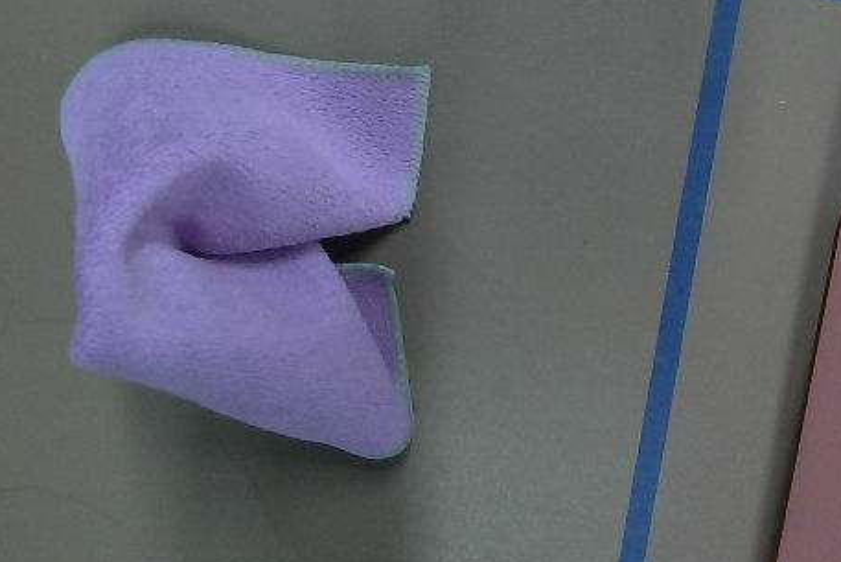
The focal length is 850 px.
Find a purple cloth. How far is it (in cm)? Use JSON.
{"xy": [221, 157], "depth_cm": 27.7}
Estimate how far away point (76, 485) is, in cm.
35.4
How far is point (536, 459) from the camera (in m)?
0.349
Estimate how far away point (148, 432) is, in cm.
35.3
